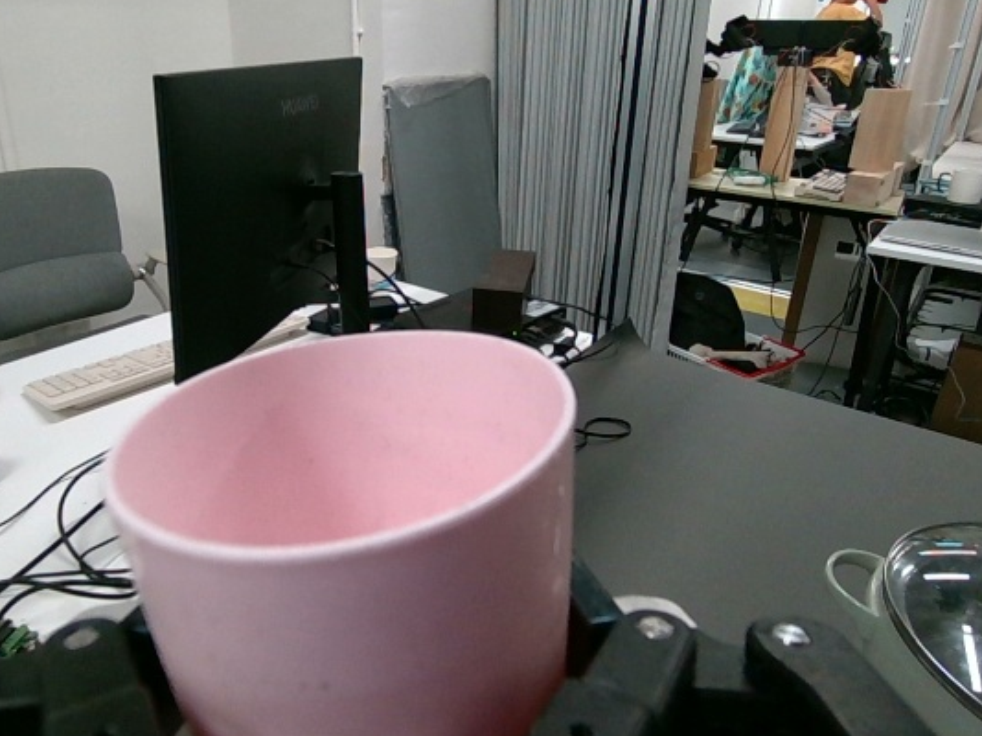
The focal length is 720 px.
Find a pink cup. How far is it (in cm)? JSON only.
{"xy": [341, 510], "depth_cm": 13.6}
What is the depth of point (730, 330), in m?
2.58
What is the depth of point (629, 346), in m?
1.21
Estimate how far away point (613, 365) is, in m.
1.15
